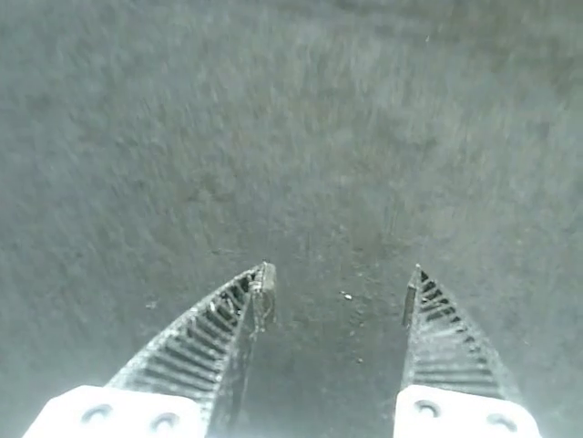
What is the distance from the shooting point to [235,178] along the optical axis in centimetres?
15.6

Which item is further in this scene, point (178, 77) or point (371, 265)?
point (178, 77)

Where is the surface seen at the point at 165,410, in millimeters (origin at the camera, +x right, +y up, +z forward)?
(-22, -35, 75)

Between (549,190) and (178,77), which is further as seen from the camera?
(178,77)

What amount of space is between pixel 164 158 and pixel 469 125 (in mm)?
115

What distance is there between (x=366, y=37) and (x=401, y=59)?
0.016 m

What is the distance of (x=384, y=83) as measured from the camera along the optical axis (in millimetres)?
158

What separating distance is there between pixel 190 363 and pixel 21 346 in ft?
0.310

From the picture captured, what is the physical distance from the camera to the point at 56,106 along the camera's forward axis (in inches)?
6.71

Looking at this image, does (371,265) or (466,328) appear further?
(371,265)

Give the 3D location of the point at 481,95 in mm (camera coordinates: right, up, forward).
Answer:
(72, 43, 154)

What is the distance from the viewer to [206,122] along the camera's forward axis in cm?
16.2

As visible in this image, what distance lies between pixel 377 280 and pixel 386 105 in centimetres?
6.5

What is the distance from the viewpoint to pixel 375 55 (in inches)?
6.35

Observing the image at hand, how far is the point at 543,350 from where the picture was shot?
0.435 feet

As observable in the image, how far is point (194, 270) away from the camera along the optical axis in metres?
0.149

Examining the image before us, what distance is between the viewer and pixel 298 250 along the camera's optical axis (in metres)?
0.147

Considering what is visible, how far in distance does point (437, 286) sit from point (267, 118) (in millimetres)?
88

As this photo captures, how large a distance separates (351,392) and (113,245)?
0.099m

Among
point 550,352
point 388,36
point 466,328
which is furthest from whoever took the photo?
point 388,36

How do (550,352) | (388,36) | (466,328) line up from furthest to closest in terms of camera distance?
1. (388,36)
2. (550,352)
3. (466,328)

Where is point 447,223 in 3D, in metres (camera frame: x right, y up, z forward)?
(0.055, -0.004, 0.145)

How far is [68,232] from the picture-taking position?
156 mm
